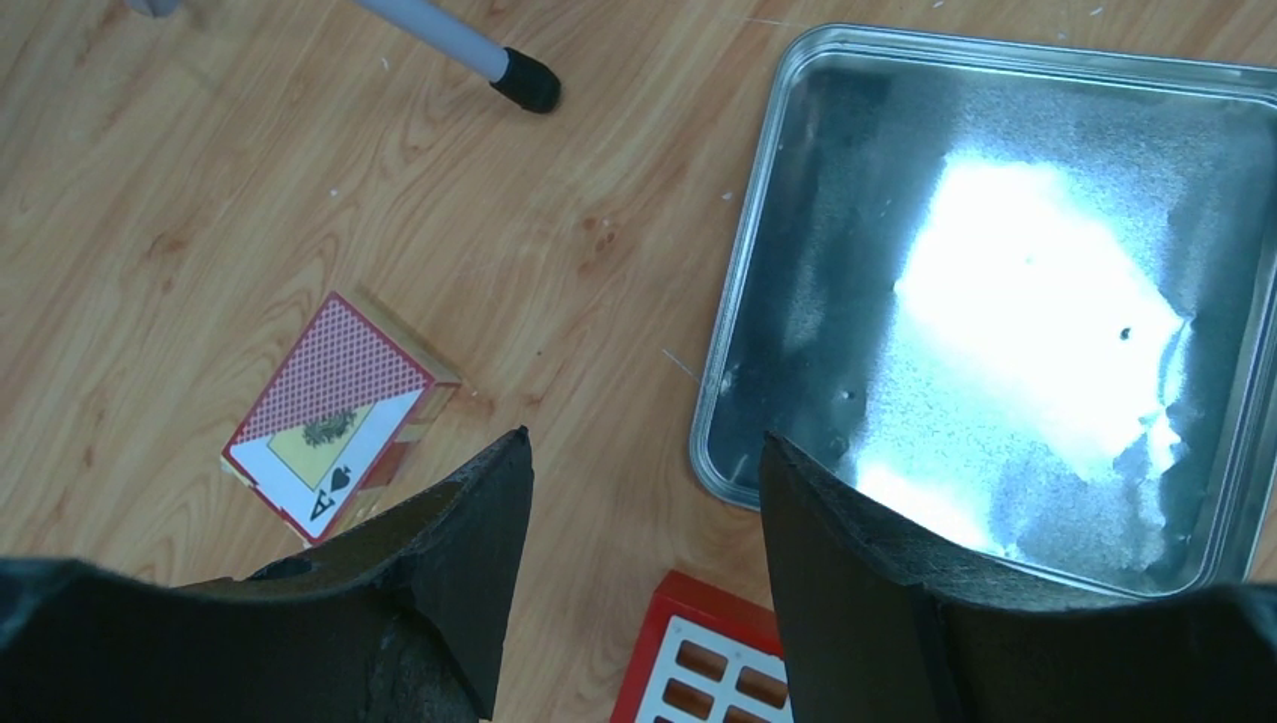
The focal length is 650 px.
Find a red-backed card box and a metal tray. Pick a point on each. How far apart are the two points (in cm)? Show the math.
Red-backed card box: pixel (360, 387), depth: about 27.0 cm
Metal tray: pixel (996, 332), depth: about 23.5 cm
Difference in the image plane: about 24.7 cm
Depth difference = 27.0 - 23.5 = 3.5 cm
Straight-line distance = sqrt(difference in the image plane^2 + depth difference^2) = sqrt(24.7^2 + 3.5^2) = 24.9 cm
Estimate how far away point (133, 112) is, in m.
0.331
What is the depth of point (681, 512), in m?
0.259
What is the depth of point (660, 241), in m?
0.266
